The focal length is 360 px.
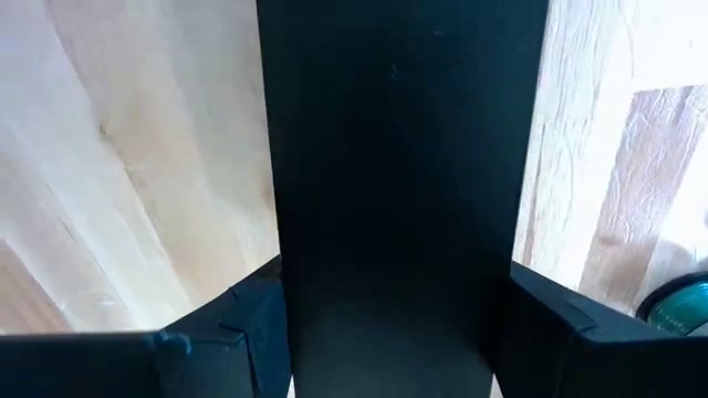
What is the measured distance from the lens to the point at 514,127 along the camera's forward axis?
2.55 inches

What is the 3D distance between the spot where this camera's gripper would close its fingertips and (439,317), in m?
0.03

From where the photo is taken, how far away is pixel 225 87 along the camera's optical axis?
16.8 cm

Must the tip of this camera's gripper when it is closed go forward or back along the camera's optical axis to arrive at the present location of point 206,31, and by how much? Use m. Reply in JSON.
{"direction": "forward", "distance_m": 0.046}

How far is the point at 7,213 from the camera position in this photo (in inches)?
7.77

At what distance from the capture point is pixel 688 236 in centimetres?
23.1

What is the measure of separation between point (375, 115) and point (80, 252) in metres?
0.23

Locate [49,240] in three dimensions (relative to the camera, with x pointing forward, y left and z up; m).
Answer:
(0.208, 0.179, -0.023)

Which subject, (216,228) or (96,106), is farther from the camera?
(216,228)

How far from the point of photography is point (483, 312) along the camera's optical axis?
78 millimetres

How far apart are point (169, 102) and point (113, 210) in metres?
0.08

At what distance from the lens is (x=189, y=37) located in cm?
15.6

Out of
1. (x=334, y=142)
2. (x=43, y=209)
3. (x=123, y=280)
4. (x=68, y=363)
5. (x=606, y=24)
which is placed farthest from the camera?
(x=123, y=280)

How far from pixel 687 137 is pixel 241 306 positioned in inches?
9.70

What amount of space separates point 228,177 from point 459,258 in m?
0.15

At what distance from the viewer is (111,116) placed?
0.17 metres

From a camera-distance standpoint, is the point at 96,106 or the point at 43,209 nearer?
the point at 96,106

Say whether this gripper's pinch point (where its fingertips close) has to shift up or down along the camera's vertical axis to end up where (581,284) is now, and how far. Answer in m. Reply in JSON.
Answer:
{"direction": "down", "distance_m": 0.040}

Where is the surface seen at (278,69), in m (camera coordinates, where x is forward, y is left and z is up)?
(0.062, 0.013, 0.023)

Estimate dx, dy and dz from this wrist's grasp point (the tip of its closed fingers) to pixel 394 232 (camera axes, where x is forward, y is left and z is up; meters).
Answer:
(-0.037, 0.003, 0.012)

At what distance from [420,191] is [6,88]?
203mm

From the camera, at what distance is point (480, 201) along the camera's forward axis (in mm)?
70

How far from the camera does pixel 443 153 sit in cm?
6.7

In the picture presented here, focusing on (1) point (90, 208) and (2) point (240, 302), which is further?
(1) point (90, 208)

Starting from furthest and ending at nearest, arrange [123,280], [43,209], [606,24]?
[123,280] > [43,209] > [606,24]

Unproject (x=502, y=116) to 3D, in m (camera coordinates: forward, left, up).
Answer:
(0.064, -0.027, 0.015)

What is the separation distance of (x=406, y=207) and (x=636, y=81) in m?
0.18
